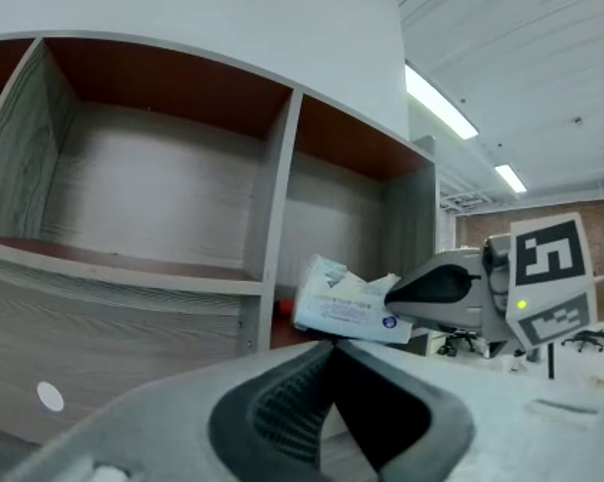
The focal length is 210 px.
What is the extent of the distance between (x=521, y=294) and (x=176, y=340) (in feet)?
1.235

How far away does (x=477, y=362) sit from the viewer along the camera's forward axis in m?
1.803

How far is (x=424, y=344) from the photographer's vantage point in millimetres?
281

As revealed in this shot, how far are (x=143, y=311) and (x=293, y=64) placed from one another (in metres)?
0.469

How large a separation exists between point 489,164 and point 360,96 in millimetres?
3304

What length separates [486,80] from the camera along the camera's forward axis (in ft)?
4.141

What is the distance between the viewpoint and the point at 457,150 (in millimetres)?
2456

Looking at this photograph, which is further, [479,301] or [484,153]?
[484,153]

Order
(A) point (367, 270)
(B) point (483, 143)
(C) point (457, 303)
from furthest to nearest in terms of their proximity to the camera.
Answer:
(B) point (483, 143) → (A) point (367, 270) → (C) point (457, 303)

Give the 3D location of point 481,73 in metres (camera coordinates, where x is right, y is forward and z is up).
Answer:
(1.557, 1.215, 1.538)

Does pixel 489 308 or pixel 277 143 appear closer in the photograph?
pixel 489 308

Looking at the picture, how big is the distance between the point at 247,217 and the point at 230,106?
5.95 inches

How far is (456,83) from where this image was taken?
4.724 feet

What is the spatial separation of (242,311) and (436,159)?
378 millimetres

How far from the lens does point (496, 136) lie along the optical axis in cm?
191.9

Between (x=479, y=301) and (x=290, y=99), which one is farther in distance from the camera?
(x=290, y=99)

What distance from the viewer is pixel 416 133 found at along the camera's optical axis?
7.750ft

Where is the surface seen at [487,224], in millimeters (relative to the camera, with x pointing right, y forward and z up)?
(4133, 3760, 364)

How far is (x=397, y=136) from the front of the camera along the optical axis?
0.267 meters

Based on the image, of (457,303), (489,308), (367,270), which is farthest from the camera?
(367,270)

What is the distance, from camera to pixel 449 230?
4.460 metres

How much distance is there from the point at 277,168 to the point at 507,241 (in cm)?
22.0

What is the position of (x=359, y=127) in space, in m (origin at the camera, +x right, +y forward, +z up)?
(0.072, 0.255, 0.150)
